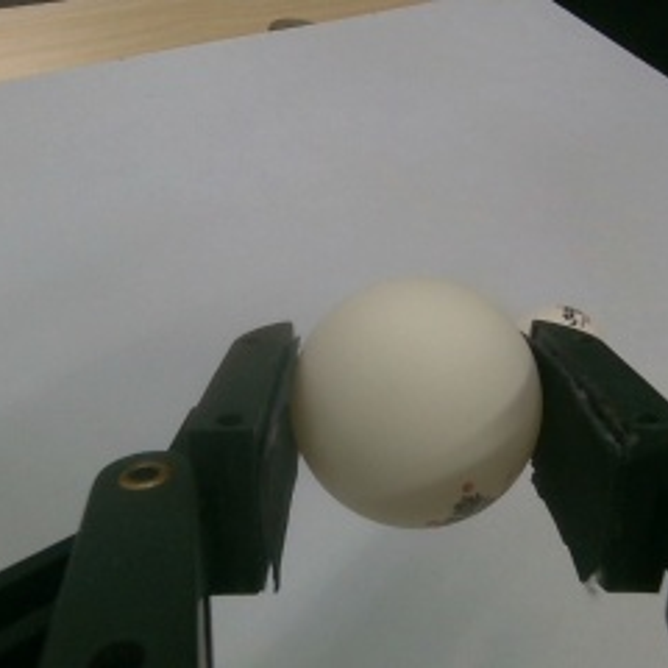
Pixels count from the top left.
The camera sees the white table tennis ball at 416,391 at a depth of 6.8 centimeters.
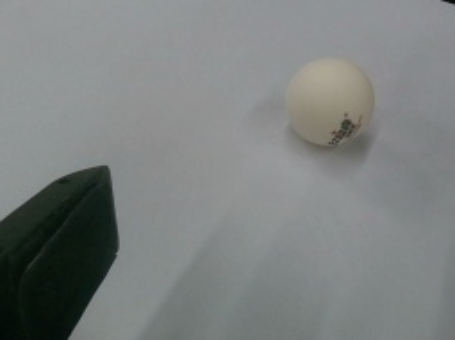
The camera sees the white table tennis ball at 330,91 at a depth of 15.8 centimeters.
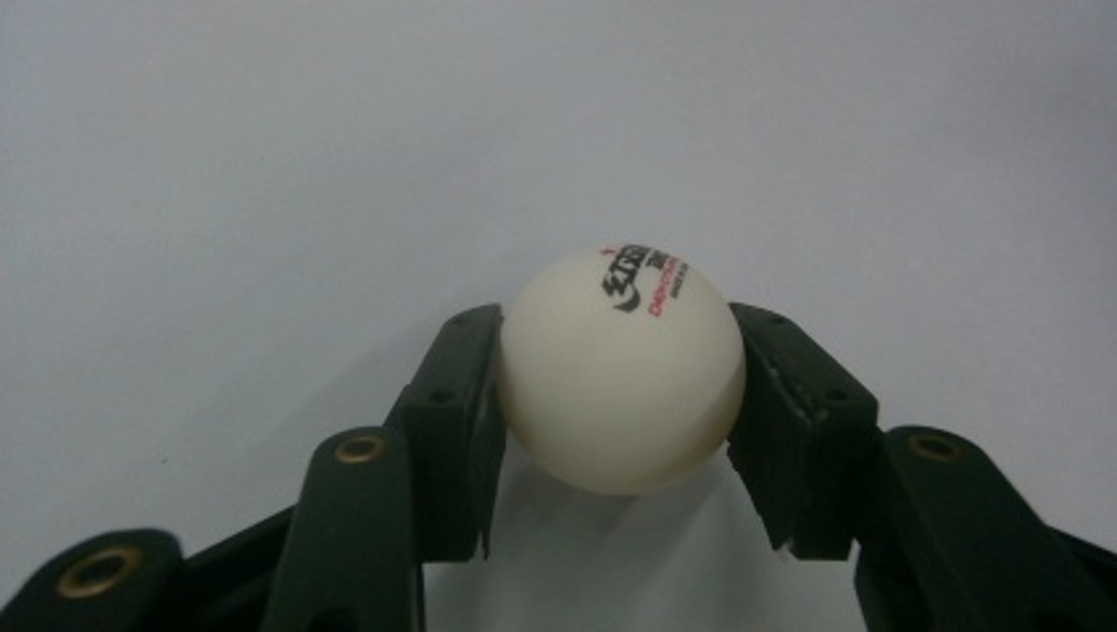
The camera sees the white table tennis ball at 623,348 at a depth of 6.6 centimeters.
